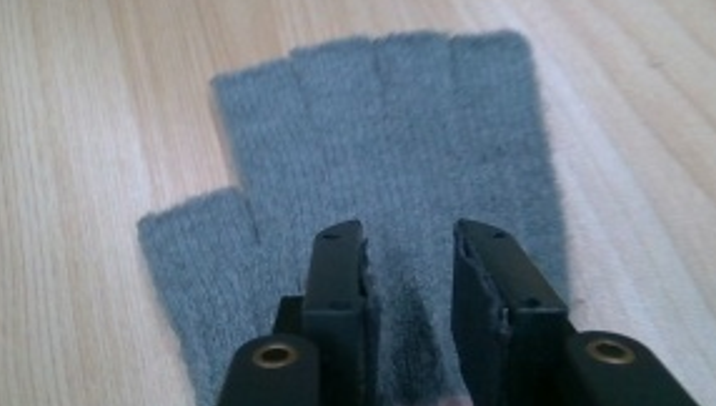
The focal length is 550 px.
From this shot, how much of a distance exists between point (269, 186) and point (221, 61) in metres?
0.05

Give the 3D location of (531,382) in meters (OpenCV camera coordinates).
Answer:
(0.024, 0.025, 0.074)

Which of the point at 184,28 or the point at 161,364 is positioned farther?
the point at 184,28

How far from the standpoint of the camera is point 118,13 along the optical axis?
0.580 ft

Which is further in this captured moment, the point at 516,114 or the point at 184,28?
the point at 184,28

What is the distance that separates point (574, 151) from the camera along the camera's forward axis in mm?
153

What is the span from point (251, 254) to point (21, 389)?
6.8 centimetres

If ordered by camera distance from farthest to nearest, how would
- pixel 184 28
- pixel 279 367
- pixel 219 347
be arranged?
pixel 184 28 > pixel 219 347 > pixel 279 367

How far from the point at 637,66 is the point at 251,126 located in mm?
114

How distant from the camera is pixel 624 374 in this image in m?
0.06

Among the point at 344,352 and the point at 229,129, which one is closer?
the point at 344,352

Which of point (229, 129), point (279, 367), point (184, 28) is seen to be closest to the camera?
point (279, 367)

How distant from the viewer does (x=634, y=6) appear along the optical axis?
0.17 m

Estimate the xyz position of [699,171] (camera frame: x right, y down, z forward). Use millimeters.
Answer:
(94, -9, 149)

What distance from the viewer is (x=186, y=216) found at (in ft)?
0.46

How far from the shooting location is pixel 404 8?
0.563 feet

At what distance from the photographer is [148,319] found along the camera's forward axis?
0.462 ft

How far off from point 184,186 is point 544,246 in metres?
0.10

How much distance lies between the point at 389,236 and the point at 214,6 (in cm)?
9.7

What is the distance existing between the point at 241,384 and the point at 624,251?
11.6 cm

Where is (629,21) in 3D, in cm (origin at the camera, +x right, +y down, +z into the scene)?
(8.2, -5.5, 16.6)

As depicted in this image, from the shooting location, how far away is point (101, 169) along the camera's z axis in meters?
0.16

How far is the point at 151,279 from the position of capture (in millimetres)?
144
